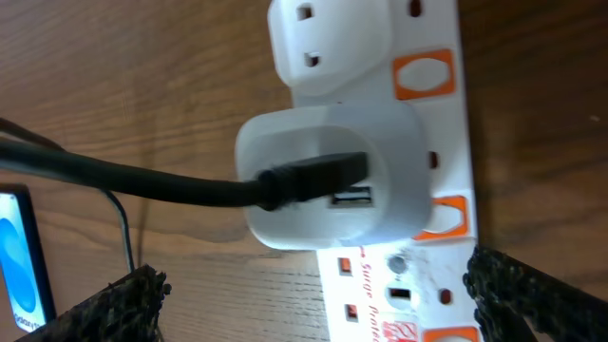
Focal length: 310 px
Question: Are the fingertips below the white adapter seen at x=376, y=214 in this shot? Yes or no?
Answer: Yes.

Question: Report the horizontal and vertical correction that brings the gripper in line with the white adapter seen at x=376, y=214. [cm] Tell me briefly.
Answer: Move 2.3 cm right and 1.9 cm up.

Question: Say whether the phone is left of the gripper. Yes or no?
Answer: Yes.

